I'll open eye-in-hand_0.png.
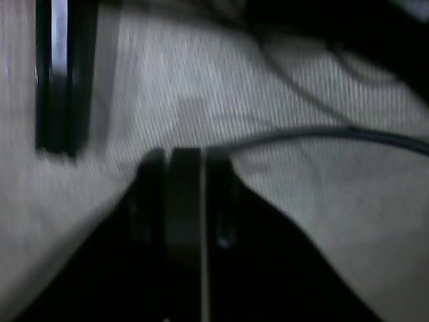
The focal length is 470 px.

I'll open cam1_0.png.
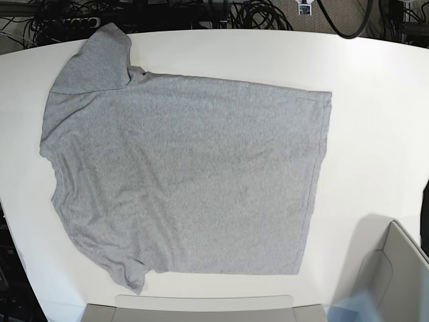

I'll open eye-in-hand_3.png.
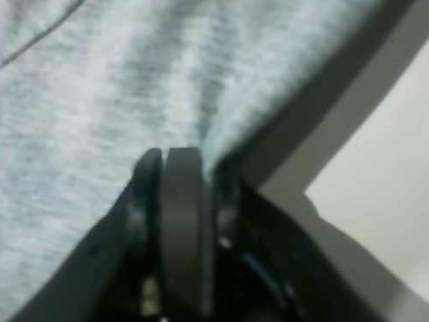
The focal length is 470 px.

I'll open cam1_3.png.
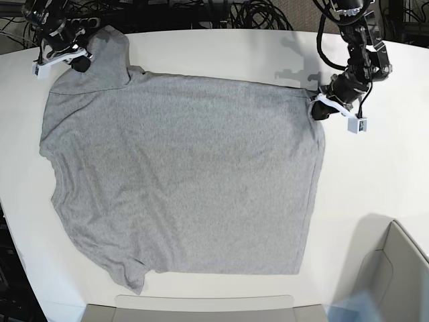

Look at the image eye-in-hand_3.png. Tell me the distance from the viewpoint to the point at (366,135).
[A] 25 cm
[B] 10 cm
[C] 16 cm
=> B
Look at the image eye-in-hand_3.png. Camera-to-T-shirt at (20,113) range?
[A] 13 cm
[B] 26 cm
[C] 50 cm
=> A
